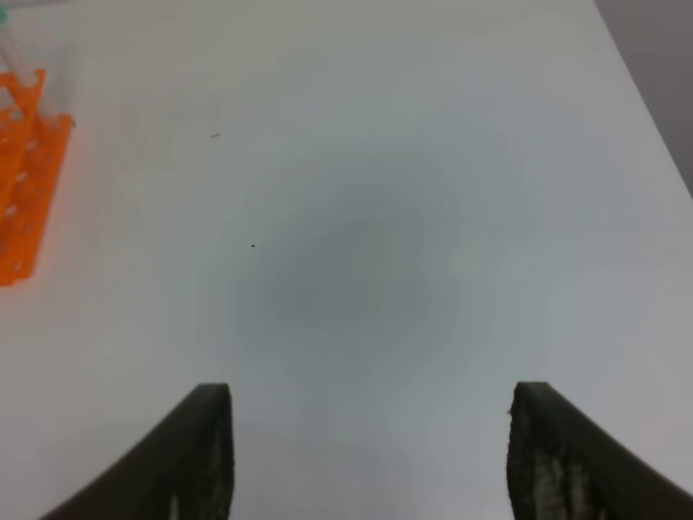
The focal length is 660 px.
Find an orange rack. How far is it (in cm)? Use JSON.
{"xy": [33, 141], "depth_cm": 51.2}
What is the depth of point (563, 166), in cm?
49.7
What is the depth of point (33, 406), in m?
0.411
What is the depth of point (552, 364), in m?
0.403
